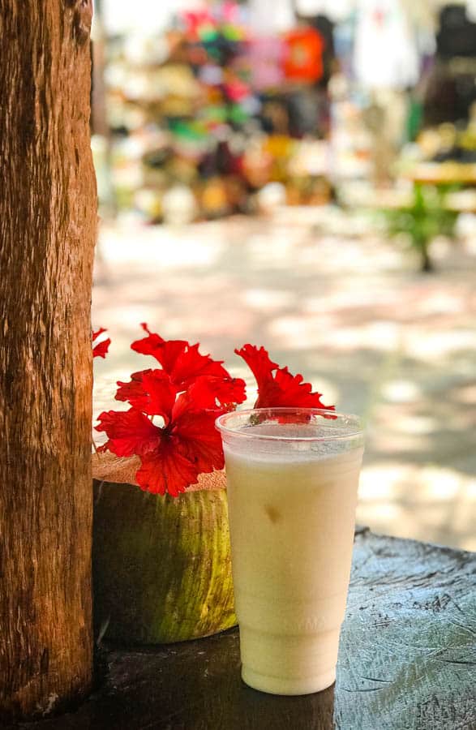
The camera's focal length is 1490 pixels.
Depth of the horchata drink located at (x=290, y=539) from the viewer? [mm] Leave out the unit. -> 870
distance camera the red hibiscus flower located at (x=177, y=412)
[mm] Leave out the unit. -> 909
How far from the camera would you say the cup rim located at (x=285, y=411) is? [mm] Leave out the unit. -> 913
